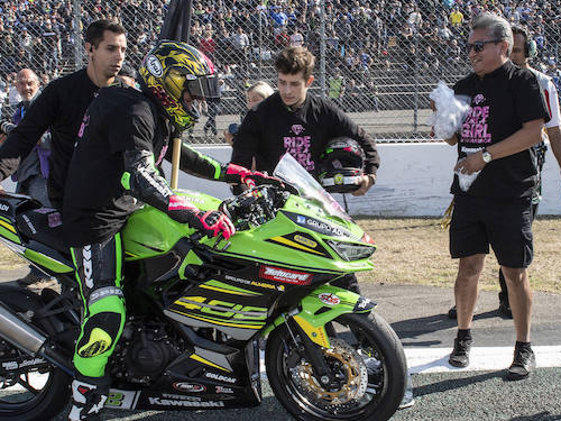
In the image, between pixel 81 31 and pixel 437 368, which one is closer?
pixel 437 368

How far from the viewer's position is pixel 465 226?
4.57 m

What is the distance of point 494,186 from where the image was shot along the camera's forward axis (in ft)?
14.6

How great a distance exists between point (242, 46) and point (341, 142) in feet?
18.2

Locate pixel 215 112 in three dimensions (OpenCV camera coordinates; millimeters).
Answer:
(-850, -1292, 10177)

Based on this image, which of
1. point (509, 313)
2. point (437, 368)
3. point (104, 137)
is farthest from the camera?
point (509, 313)

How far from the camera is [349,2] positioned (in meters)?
9.57

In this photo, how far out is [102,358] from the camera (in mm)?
3443

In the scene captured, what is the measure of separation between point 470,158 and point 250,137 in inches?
56.9

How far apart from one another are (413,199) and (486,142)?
546 cm

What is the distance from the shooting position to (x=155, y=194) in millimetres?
3276

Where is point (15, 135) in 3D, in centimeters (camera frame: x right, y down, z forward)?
(-154, -44, 452)

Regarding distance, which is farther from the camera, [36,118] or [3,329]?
[36,118]

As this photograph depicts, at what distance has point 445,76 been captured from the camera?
10033 millimetres

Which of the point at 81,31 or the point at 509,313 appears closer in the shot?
the point at 509,313

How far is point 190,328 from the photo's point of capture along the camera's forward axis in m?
3.62

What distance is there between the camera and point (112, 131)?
11.0 feet

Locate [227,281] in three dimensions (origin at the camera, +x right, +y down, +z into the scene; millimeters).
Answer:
(-239, 318, 3472)

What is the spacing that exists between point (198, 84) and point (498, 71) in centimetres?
198

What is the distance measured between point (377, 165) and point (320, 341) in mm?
1800

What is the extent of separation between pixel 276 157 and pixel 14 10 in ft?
22.7

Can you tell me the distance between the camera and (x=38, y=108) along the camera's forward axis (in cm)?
457

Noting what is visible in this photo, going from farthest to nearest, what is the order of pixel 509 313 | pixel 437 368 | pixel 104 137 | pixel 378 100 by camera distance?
pixel 378 100 → pixel 509 313 → pixel 437 368 → pixel 104 137
